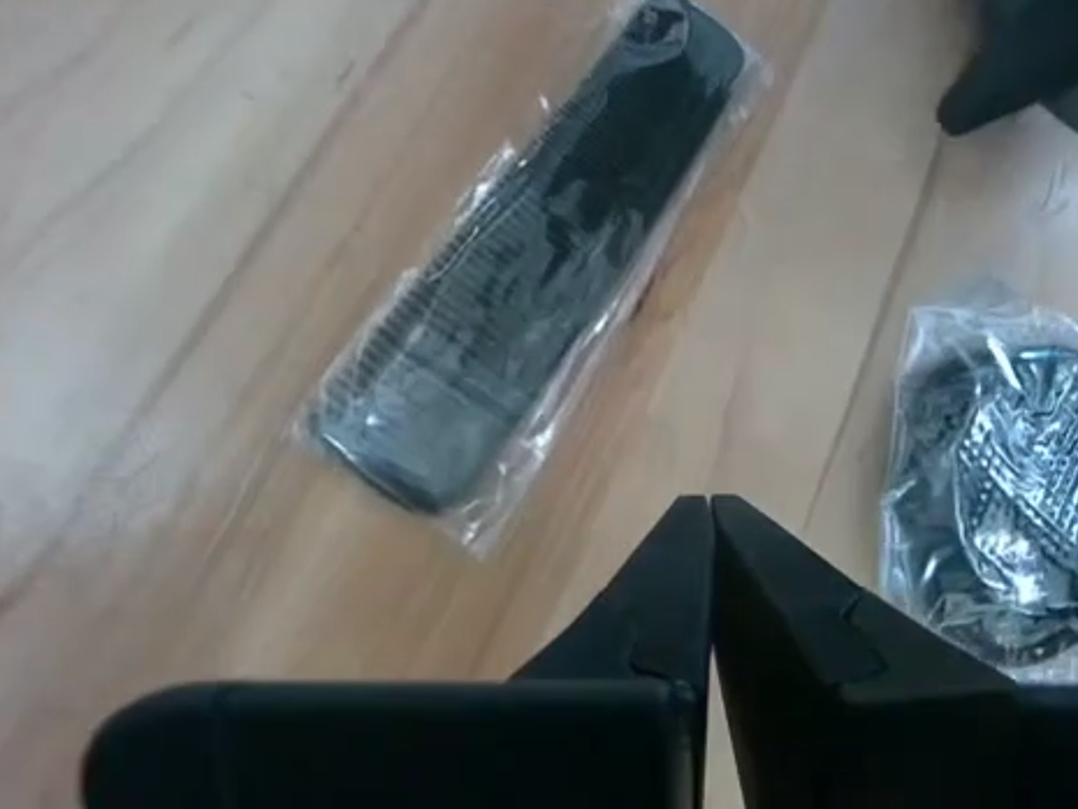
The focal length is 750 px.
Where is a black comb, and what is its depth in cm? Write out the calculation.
Location: (430, 395)
Edges: (479, 201), (609, 305)
Apparent size = sqrt((609 - 479)**2 + (305 - 201)**2) = 166 px
Actual size ~ 3.2 cm
Distance from the camera = focal length * actual size / apparent size = 750 * 3.2 / 166 = 14.5 cm
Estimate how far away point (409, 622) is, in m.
0.128
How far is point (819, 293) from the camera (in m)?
0.174
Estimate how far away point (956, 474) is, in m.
0.172
